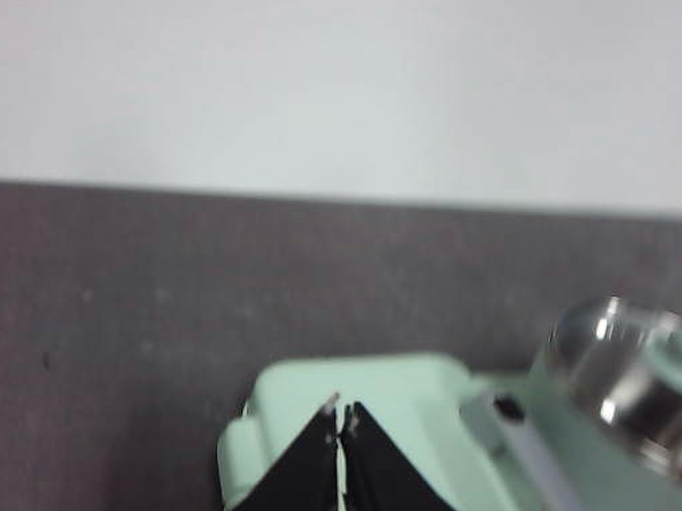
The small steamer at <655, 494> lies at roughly 0.352 metres from the camera.
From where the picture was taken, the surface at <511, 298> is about 0.715 metres away.
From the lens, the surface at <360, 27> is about 0.700 metres away.
